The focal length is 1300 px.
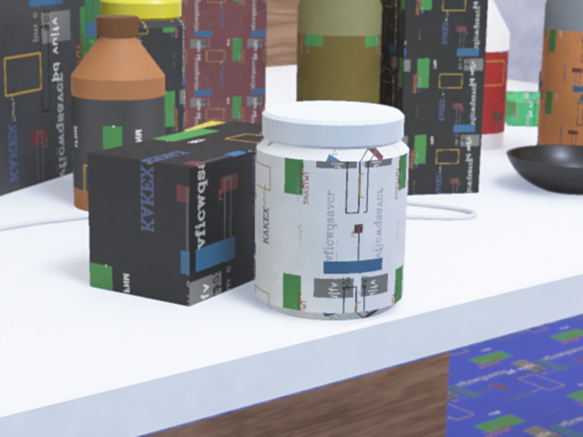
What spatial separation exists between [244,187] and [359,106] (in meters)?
0.081

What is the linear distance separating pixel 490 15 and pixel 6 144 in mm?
464

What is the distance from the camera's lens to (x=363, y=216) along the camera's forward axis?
674 mm

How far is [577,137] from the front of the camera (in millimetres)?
1084

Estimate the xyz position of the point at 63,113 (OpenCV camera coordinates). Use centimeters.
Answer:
(-18.3, -8.4, 104.4)

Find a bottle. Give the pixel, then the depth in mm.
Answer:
[114,96], 906 mm

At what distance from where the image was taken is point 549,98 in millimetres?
1093

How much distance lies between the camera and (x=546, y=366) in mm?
3329

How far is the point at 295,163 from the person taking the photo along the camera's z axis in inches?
26.39

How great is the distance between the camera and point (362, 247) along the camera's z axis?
67.8 cm

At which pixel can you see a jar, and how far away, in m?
(331, 209), 0.671 m

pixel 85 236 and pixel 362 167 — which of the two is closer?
pixel 362 167

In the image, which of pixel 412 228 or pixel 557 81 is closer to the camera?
pixel 412 228

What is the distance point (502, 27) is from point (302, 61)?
11.09 inches

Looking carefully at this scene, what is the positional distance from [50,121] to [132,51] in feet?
0.465

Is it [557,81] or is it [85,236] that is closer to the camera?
[85,236]

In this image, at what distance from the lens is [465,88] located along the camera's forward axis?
99.3 cm

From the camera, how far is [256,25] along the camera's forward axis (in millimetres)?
1246

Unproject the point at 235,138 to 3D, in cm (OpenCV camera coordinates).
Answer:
(-3.4, -4.8, 78.0)
